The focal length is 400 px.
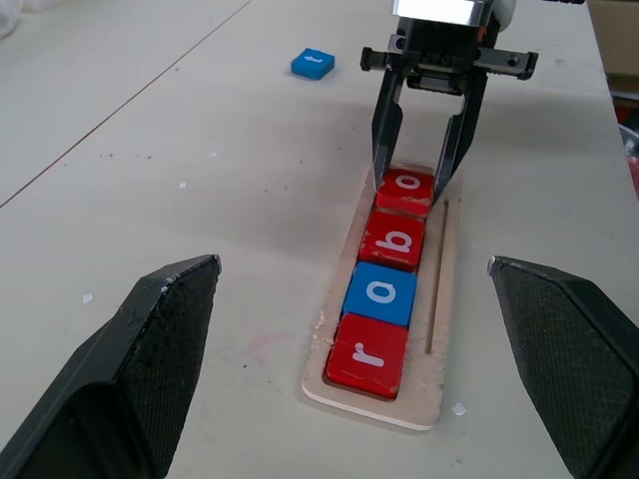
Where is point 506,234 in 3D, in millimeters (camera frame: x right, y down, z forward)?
(108, -5, 222)

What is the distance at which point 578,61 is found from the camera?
362 mm

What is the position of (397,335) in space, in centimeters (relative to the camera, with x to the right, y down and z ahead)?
(3.5, 4.1, 17.2)

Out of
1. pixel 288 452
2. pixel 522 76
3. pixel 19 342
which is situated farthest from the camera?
pixel 522 76

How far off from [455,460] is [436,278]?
0.083 meters

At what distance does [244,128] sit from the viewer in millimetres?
288

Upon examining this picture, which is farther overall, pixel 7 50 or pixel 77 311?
pixel 7 50

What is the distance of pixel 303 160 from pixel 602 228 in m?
0.189

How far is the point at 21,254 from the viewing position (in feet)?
0.681

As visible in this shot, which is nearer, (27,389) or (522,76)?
(27,389)

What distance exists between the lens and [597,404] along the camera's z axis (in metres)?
0.064

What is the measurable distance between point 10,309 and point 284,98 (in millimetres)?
233

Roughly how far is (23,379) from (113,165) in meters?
0.148

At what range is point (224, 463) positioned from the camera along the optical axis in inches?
5.70

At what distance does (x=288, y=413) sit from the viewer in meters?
0.158

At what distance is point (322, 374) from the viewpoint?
0.546 ft

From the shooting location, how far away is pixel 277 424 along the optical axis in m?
0.155
